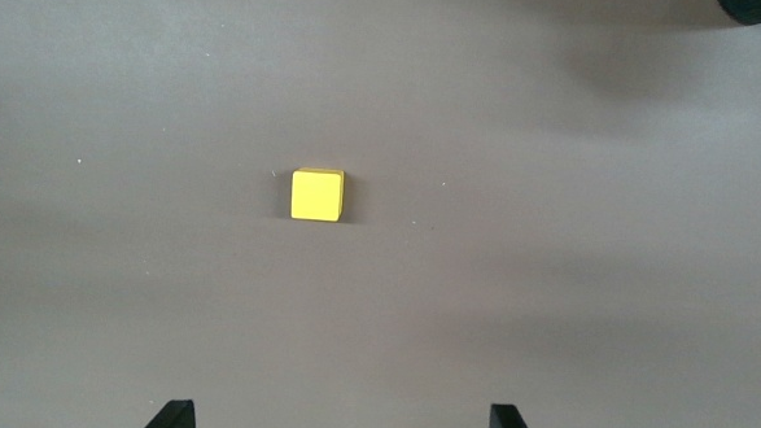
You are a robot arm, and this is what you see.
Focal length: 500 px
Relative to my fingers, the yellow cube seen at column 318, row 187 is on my left.
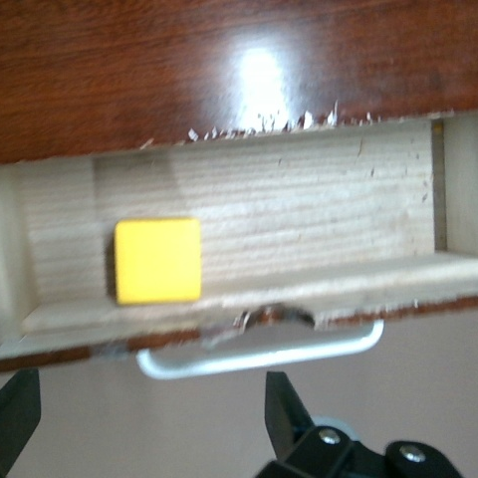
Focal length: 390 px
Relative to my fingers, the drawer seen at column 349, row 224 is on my right.
